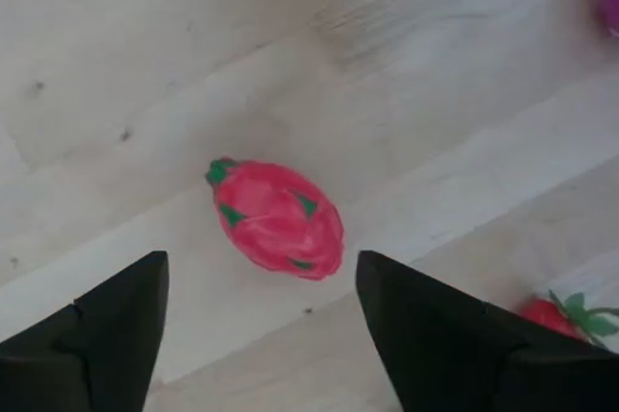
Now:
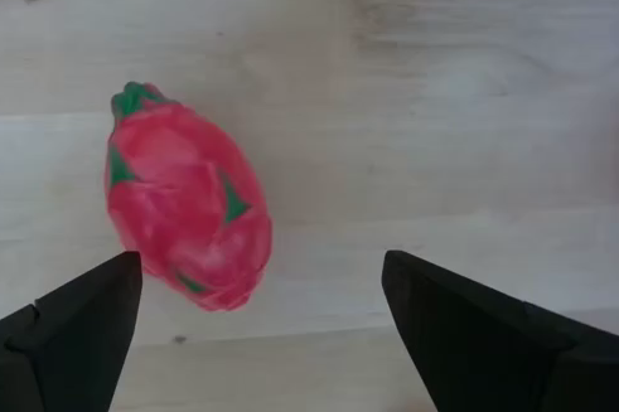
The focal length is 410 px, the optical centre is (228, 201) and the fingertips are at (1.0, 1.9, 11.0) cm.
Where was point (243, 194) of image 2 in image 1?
[309, 197]
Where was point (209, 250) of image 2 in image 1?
[305, 239]
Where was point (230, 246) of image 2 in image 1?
[316, 232]
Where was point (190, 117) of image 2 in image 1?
[257, 166]
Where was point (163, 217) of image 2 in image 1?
[271, 232]
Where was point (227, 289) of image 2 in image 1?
[325, 258]
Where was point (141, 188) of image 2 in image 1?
[251, 220]
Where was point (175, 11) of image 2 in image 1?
[215, 102]
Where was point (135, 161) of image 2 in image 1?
[238, 206]
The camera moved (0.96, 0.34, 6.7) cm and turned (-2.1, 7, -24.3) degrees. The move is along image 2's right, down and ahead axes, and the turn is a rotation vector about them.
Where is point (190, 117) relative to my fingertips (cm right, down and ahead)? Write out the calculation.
In image 1: (257, 166)
Lens distortion: small
Without the rotation = (257, 166) rotated by (2.1, -7, 24.3) degrees = (223, 156)
Parallax in y = 156 − 117 = 39 px
Pixels from centre = 156 − 201 = -45 px
Depth = (focal length × move down − pixels from centre × move ahead) / parallax = (410 × 0.34 − (-45) × 6.7) / 39 = (139.4 − (-301.5)) / 39 = 440.9 / 39 = 11.3 cm
Right of the camera = (x − centre x) × depth / focal length = (190 − 228) × 11.3 / 410 = -1.0 cm
Down from the camera = (y − centre y) × depth / focal length = (117 − 201) × 11.3 / 410 = -2.3 cm
From the fingertips = (right, down, depth) − fingertips = (-1.0, -2.3, 11.3) − (1.0, 1.9, 11.0) = (-2.0, -4.2, 0.3) cm
Between the fingers? no
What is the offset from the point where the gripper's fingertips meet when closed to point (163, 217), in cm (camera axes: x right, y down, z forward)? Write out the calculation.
In image 1: (271, 232)
Lens distortion: small
Without the rotation = (271, 232) rotated by (2.1, -7, 24.3) degrees = (209, 222)
Parallax in x = 209 − 163 = 46 px
Pixels from centre = 209 − 228 = -19 px
Depth = (focal length × move right − pixels from centre × move ahead) / parallax = (410 × 0.96 − (-19) × 6.7) / 46 = (393.6 − (-127.3)) / 46 = 520.9 / 46 = 11.3 cm
Right of the camera = (x − centre x) × depth / focal length = (163 − 228) × 11.3 / 410 = -1.8 cm
Down from the camera = (y − centre y) × depth / focal length = (217 − 201) × 11.3 / 410 = 0.4 cm
From the fingertips = (right, down, depth) − fingertips = (-1.8, 0.4, 11.3) − (1.0, 1.9, 11.0) = (-2.8, -1.5, 0.3) cm
Between the fingers? maybe
